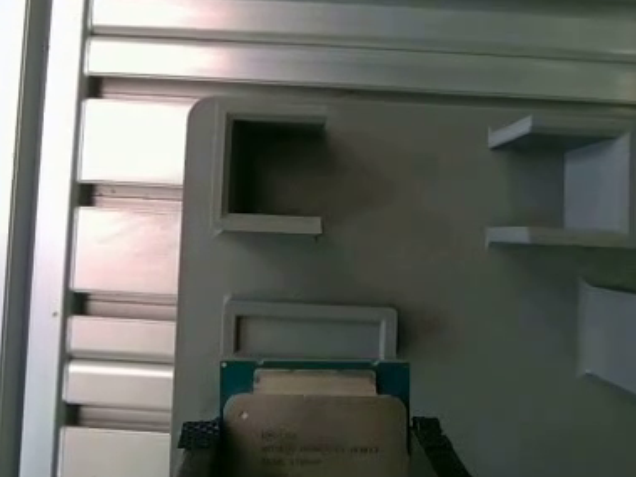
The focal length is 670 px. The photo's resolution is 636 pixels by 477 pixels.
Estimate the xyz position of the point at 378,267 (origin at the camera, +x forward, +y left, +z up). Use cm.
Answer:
(23.8, -2.1, -1.0)

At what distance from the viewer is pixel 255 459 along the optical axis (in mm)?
155

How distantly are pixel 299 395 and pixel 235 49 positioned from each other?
13.8cm

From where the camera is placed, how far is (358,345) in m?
0.23

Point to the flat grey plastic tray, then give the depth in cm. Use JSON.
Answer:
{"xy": [495, 333], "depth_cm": 24.1}

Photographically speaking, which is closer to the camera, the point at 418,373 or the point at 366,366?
the point at 366,366

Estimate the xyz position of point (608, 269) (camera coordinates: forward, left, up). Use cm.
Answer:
(24.3, -10.2, -1.1)

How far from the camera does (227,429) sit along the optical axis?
0.15 meters

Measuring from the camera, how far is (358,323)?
0.747 ft

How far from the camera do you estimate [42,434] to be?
0.24 meters

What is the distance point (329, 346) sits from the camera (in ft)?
0.75

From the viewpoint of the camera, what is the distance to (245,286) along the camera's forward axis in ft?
0.77

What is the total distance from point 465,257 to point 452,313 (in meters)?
0.02

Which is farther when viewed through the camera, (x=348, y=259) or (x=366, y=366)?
(x=348, y=259)

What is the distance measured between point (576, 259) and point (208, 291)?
130mm

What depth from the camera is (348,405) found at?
157 millimetres

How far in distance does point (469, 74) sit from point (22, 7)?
16.7cm
